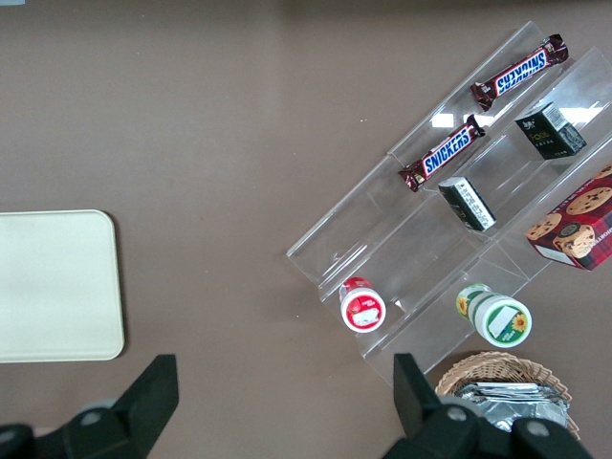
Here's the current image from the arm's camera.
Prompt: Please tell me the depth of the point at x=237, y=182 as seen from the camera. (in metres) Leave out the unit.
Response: 0.615

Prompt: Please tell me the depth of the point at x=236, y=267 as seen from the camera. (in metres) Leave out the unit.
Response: 0.629

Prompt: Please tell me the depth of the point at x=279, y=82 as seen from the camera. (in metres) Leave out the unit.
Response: 0.597

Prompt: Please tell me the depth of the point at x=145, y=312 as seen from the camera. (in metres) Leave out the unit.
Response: 0.641

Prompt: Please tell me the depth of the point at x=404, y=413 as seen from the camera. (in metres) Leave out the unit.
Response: 0.123

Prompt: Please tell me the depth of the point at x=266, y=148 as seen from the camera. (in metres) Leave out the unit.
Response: 0.609

